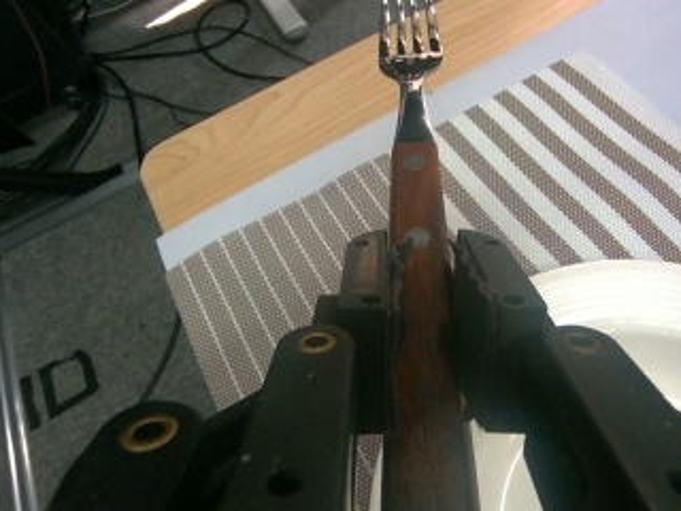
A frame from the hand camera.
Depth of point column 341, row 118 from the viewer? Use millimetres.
333 millimeters.

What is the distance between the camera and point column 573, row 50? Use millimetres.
297 millimeters.

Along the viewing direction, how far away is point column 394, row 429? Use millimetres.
82 millimeters.

